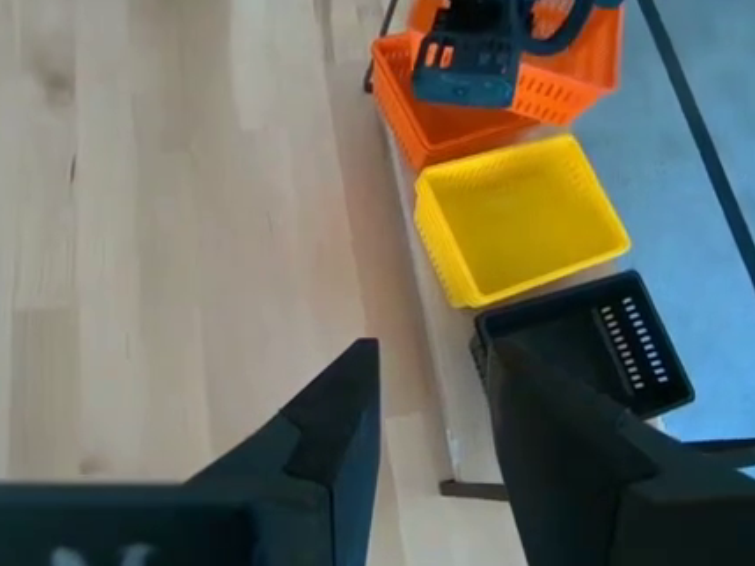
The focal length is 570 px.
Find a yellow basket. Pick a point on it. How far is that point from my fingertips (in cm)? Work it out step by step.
Where the fingertips would meet: pixel (426, 370), depth ≈ 10.9 cm
Yellow basket: pixel (521, 222), depth ≈ 51.4 cm
Forward = object depth − fingertip depth = 51.4 − 10.9 = 40.5 cm
Right of the fingertips ≈ 12.6 cm
Down from the fingertips ≈ -6.5 cm
Straight-line distance = √(forward² + right² + down²) = √(40.5² + 12.6² + (-6.5)²) = 42.9 cm
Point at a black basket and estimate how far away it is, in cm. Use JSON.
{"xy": [601, 354], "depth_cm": 49.9}
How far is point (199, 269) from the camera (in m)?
0.494
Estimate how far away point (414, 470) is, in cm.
48.1
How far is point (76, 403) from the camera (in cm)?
43.5
